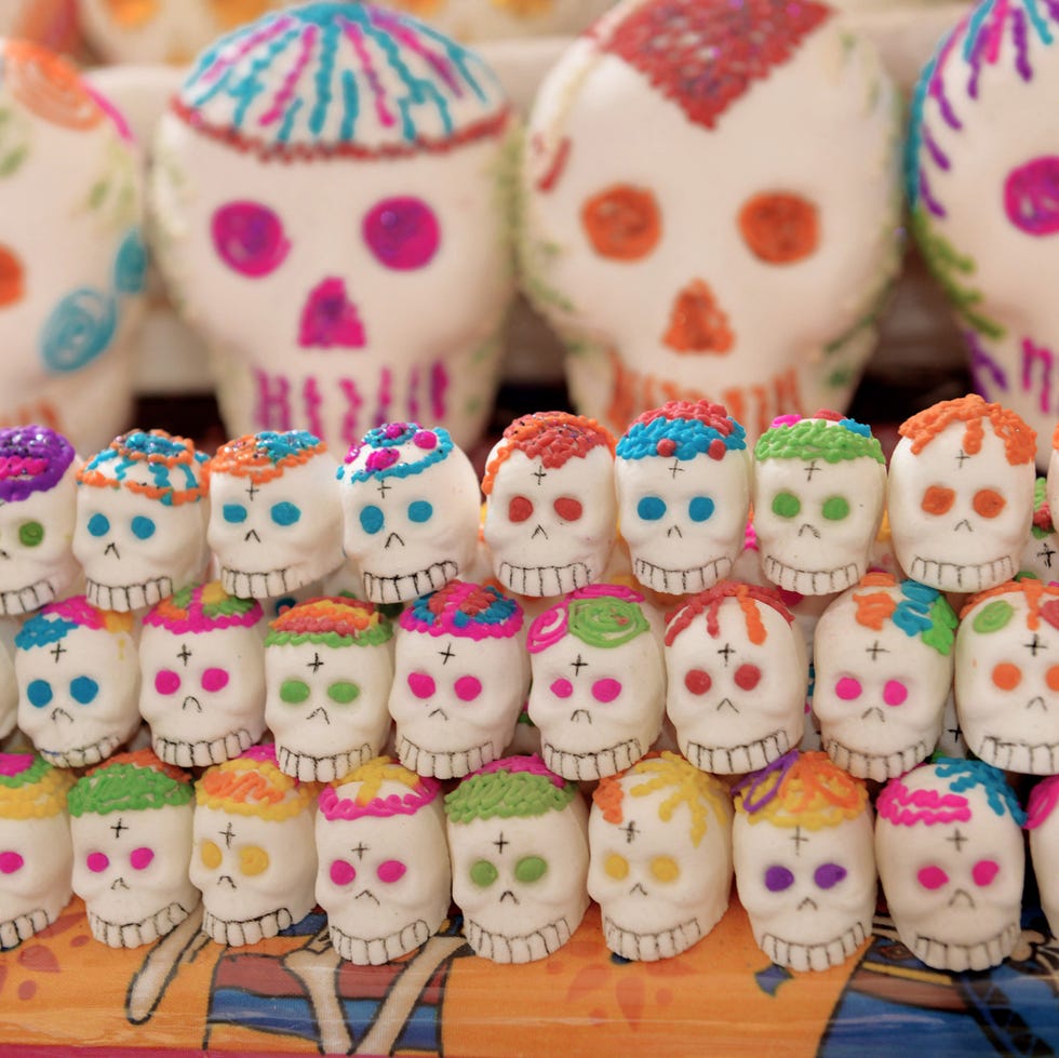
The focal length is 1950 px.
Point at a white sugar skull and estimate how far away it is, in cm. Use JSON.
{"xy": [805, 860], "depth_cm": 35.7}
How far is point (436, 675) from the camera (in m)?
0.366
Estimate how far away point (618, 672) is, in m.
0.362
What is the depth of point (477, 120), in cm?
45.6
